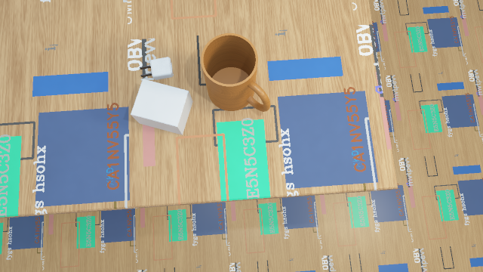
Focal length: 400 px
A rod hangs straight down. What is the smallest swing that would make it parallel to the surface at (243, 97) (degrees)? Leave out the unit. 0
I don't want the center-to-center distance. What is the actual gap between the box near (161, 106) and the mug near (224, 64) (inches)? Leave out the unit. 1
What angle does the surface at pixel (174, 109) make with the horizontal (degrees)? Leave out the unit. 0
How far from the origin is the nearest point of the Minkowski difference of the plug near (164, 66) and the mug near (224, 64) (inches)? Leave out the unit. 2
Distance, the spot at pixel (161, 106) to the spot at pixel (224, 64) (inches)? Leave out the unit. 5
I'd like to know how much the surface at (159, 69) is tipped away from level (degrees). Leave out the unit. 1
